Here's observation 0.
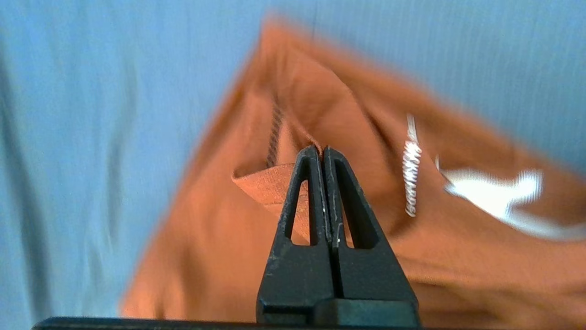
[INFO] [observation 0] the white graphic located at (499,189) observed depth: 7.4 in
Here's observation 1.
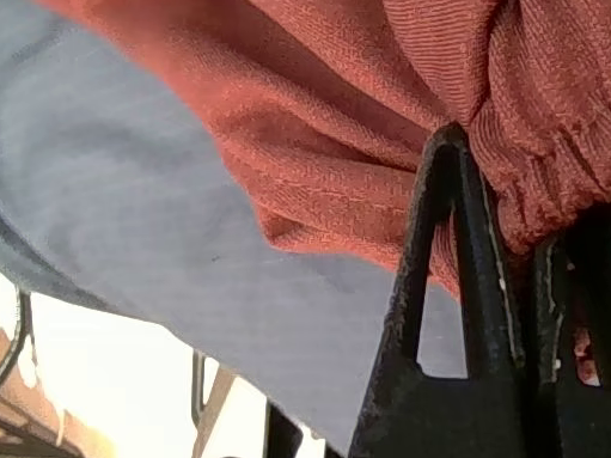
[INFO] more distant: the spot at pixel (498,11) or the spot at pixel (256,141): The spot at pixel (256,141)
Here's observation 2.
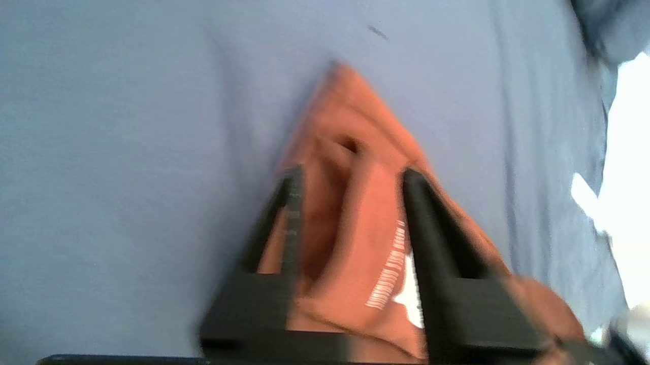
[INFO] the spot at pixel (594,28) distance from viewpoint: 23.3 in
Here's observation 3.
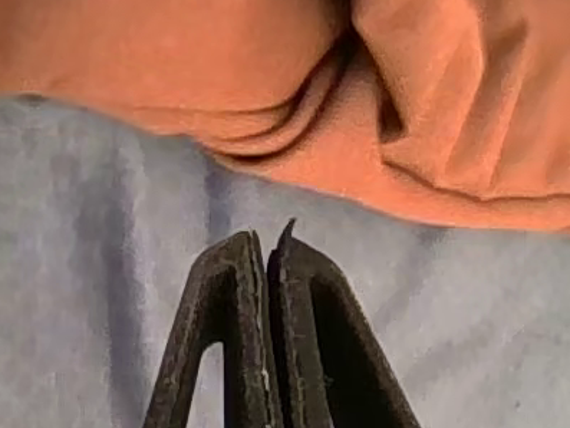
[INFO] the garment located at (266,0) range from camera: 7.4 in
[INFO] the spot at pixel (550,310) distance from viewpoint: 14.7 in
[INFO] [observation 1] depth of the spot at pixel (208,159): 11.1 in
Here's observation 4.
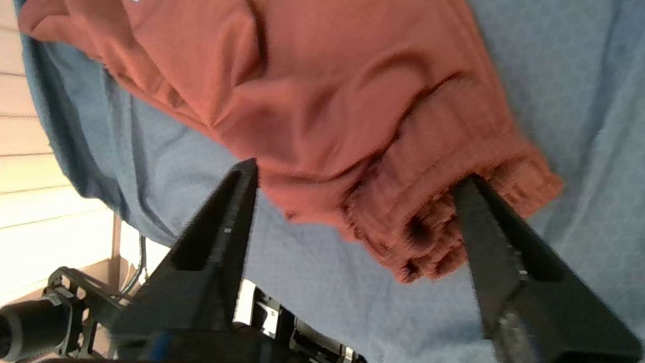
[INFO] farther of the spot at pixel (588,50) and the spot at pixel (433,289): The spot at pixel (433,289)
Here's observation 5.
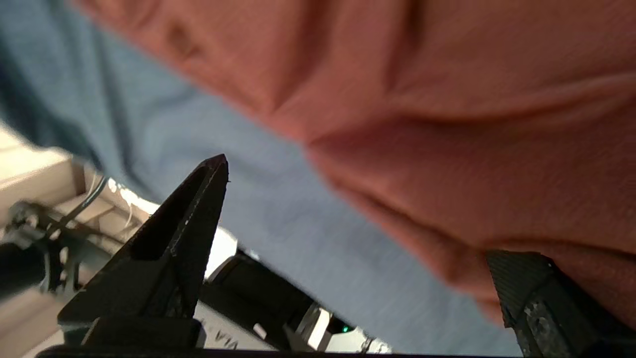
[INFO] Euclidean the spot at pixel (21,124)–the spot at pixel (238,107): 9.6 in
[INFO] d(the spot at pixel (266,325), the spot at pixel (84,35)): 14.3 in
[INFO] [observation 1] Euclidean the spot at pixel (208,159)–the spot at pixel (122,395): 40.3 in
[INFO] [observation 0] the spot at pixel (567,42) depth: 7.2 in
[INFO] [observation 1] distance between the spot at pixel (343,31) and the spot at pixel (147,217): 6.9 in
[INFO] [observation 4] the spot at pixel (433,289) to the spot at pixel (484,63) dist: 5.3 in
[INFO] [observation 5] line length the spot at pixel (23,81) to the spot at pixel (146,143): 4.9 in
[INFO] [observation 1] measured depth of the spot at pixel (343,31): 6.2 in
